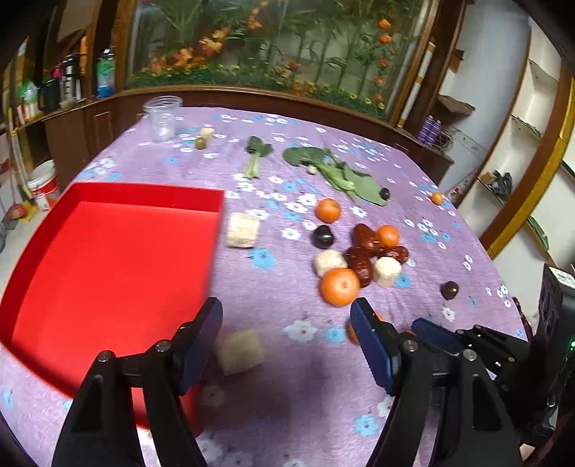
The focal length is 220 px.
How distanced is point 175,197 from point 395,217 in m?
0.34

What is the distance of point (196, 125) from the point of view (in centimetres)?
44.6

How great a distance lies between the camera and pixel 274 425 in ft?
0.39

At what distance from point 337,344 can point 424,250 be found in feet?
0.77

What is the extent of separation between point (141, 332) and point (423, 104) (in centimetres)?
186.2

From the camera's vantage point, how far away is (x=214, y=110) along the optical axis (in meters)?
0.53

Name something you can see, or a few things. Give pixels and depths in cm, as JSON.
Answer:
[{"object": "red tray", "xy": [107, 273], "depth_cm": 16.3}, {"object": "pale block", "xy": [242, 350], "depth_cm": 13.6}]

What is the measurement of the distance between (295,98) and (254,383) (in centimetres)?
131.2

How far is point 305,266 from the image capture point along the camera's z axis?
0.23 metres

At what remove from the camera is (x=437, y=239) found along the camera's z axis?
34.6cm

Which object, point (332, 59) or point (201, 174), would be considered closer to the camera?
point (201, 174)

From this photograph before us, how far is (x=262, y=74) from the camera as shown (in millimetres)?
1004

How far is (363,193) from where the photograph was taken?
37.2cm

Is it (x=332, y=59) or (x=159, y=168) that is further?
(x=332, y=59)

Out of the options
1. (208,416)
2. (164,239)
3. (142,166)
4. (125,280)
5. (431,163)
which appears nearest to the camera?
(208,416)

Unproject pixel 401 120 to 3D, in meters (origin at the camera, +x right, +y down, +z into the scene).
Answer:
(0.869, -0.921, 1.330)

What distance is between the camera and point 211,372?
0.455ft

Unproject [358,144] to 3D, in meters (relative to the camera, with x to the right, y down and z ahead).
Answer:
(0.213, -0.288, 0.584)
